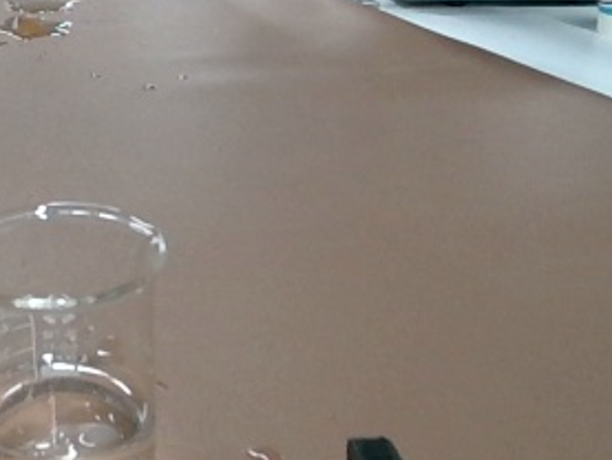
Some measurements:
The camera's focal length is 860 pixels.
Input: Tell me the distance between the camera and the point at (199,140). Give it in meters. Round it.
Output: 0.44m
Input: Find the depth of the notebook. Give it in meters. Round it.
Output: Notebook not visible
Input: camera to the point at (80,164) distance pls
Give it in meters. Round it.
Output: 0.40m
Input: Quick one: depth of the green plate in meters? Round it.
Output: Not in this picture
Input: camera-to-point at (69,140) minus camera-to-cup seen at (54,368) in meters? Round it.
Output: 0.22m
